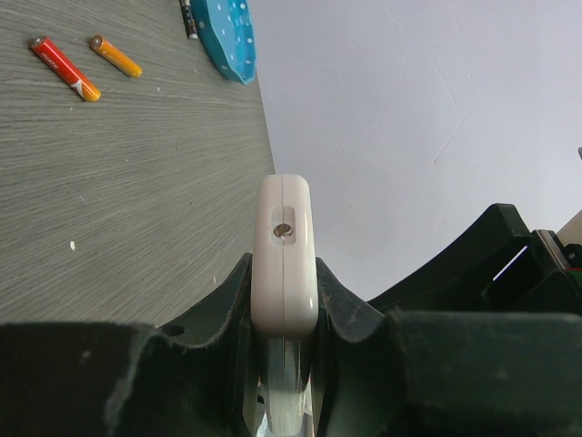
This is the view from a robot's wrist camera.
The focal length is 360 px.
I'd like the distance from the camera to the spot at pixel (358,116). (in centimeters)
It's about 68.4 centimetres away.
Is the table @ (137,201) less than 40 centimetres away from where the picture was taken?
yes
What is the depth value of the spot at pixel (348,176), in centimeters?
Estimated at 71.8 centimetres.
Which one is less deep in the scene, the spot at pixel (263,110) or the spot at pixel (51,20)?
That would be the spot at pixel (51,20).
